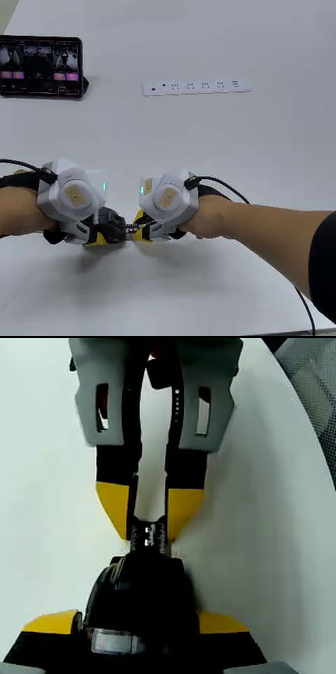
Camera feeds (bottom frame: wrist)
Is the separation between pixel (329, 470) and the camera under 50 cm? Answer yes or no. Yes
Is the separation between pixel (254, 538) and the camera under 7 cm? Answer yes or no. No
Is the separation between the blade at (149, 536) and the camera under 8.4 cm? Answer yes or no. No
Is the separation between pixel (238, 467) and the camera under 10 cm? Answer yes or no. No
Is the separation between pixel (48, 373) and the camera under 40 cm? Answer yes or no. Yes
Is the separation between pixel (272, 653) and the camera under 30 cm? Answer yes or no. Yes
